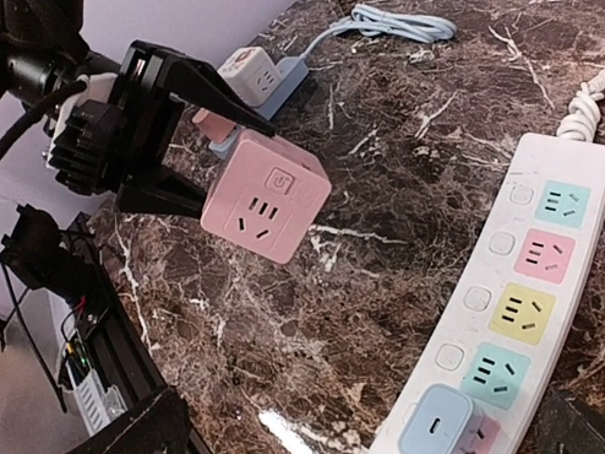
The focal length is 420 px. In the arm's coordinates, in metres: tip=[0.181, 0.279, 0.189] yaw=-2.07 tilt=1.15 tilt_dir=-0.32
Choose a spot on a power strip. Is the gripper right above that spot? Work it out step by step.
Power strip: pixel (490, 356)
Where the gripper would land: (455, 447)
Error right in the image ≈ 0.018 m
Error up in the image ≈ 0.055 m
Image right, in the arm's axes = (cos(yaw), sin(yaw)) = (cos(-2.07), sin(-2.07)) = (-0.479, -0.878)
Image up, in the arm's axes = (-sin(yaw), cos(yaw)) = (0.878, -0.479)
Move = error right · image right + error up · image up = 0.018 · (-0.479, -0.878) + 0.055 · (0.878, -0.479) = (0.040, -0.042) m
New position = tip + move = (0.181, 0.279) + (0.040, -0.042) = (0.221, 0.237) m
Distance to move = √(0.040² + (-0.042)²) = 0.058 m
Lined up (within 0.02 m)? 0.058 ≥ 0.02, so no
